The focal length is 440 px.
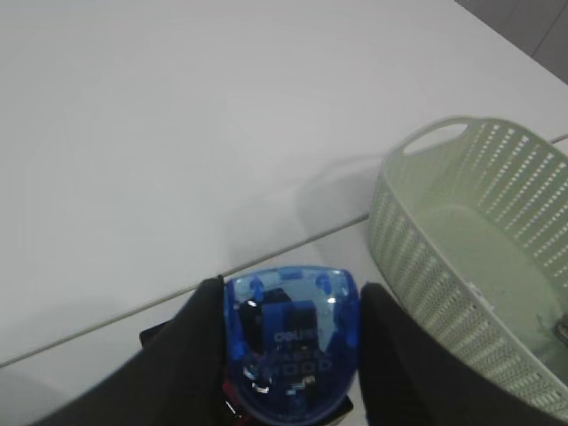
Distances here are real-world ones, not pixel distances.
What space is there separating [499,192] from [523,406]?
0.36m

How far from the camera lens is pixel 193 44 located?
0.52 m

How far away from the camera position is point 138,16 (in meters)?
0.55

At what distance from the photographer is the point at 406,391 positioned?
77mm

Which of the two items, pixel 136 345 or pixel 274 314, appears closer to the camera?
pixel 274 314

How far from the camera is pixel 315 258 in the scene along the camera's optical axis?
14.16 inches

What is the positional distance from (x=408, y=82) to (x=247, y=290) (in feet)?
1.58

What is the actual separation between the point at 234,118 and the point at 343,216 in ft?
0.52

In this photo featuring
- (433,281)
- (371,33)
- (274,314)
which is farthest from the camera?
(371,33)

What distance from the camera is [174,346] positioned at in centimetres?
8.5

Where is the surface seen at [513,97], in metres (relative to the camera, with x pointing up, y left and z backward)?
(0.124, -0.279, -0.538)

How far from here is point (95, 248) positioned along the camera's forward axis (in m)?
0.34

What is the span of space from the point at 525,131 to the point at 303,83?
24.3 cm

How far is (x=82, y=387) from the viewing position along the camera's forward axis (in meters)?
0.28

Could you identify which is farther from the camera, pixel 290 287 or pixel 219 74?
pixel 219 74

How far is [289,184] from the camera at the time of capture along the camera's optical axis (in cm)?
40.7

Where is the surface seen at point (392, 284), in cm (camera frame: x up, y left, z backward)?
(-6.6, -8.3, -33.6)
